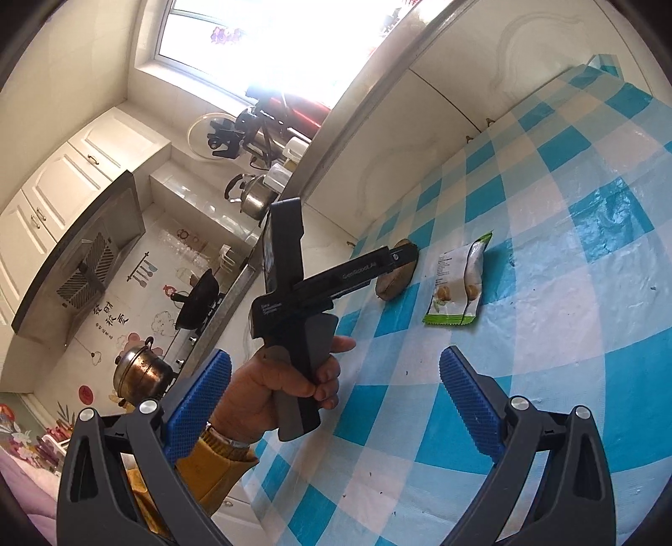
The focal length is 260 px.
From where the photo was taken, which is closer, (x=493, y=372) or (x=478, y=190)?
(x=493, y=372)

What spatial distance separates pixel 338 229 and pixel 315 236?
0.084 metres

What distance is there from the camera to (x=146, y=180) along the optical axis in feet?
3.509

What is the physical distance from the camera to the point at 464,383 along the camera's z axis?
84 millimetres

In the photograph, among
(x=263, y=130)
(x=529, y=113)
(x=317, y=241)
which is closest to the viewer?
(x=529, y=113)

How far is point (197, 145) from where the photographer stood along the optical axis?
109.6 centimetres

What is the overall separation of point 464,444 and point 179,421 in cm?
13.7

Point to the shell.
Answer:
(397,273)

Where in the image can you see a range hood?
(84,256)

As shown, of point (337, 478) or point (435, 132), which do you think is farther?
point (435, 132)

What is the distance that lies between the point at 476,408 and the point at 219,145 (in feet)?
4.386

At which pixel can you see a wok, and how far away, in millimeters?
(197, 298), 937 millimeters

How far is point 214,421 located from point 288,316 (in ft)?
0.440

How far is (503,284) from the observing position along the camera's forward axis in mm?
159

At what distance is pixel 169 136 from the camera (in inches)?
42.83

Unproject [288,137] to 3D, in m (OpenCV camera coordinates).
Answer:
(-0.187, -0.542, 0.877)

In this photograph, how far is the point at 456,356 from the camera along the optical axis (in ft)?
0.313

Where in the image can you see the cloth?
[566,251]

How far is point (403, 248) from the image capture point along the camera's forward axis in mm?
246

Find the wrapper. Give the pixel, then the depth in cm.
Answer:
[460, 286], 18.3 cm

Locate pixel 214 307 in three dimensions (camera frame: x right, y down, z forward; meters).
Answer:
(-0.539, 0.126, 1.042)

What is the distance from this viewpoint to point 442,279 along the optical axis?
204 mm
